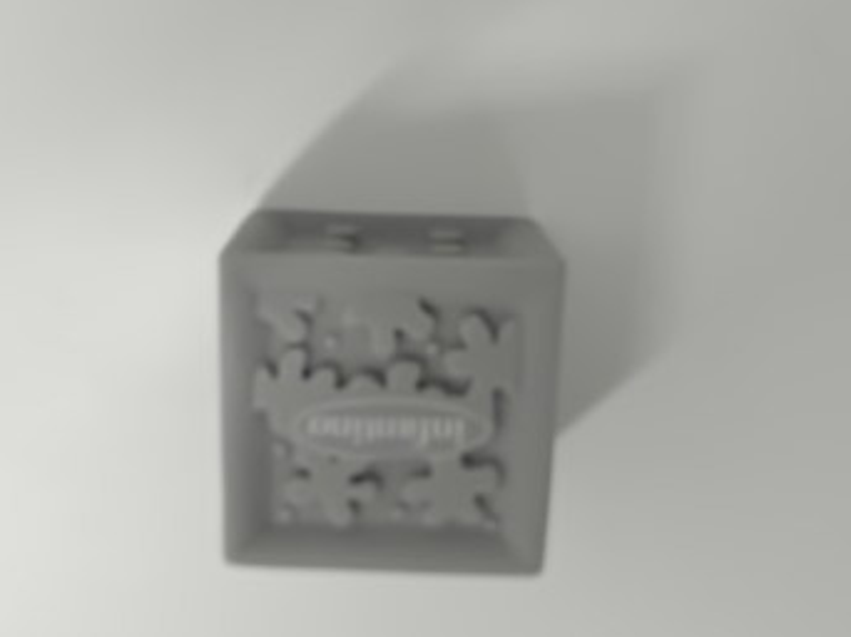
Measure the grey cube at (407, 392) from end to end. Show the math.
Real size ~ 5.4 cm
Opposite edges: (223, 387), (556, 397)
Size in pixels = sqrt((556 - 223)**2 + (397 - 387)**2) = 333 px
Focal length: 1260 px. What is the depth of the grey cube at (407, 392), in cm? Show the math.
Depth = focal length * real size / size in pixels = 1260 * 5.4 / 333 = 20.4 cm
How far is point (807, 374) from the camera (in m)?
0.26
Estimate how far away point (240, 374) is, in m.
0.20
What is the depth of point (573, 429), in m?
0.26
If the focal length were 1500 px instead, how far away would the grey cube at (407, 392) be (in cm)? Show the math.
Depth = focal length * real size / size in pixels = 1500 * 5.4 / 333 = 24.3 cm
